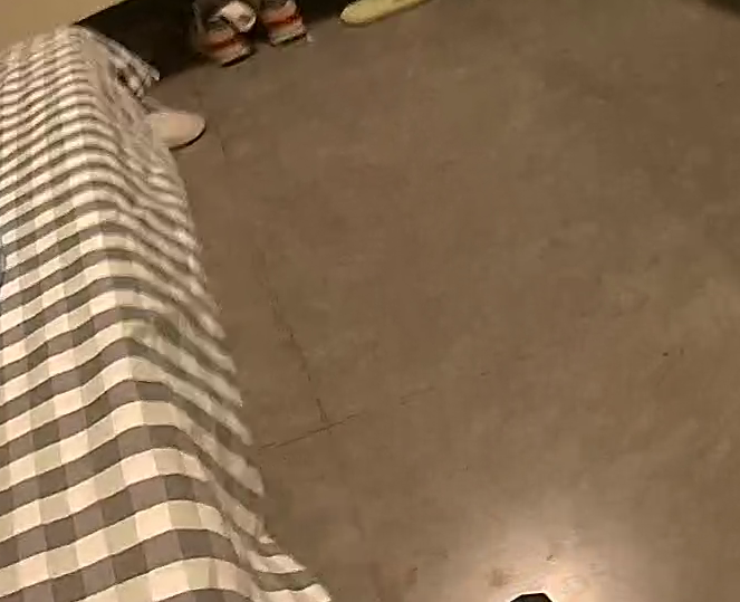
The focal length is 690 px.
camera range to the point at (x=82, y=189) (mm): 293
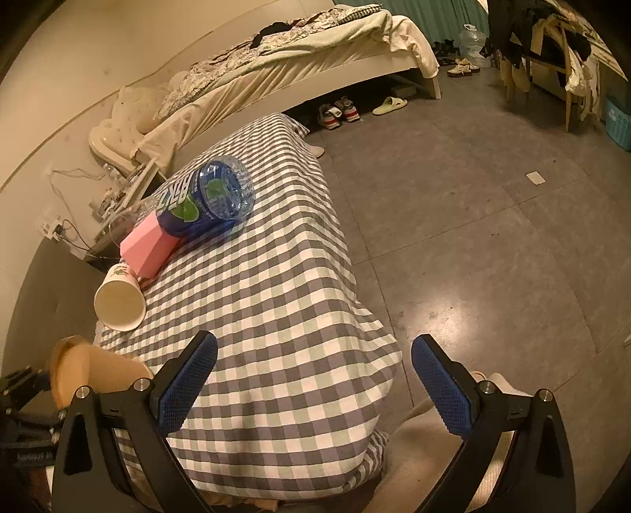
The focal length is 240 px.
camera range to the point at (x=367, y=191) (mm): 938
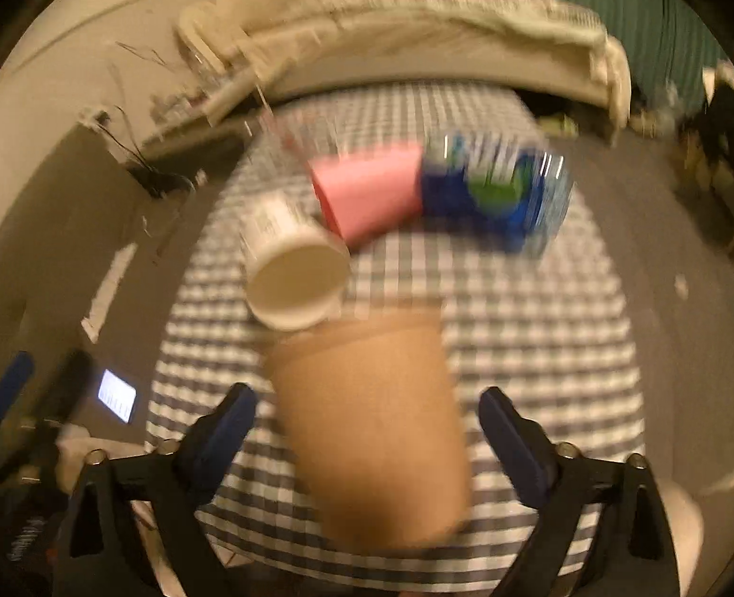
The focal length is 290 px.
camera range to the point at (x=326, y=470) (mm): 92
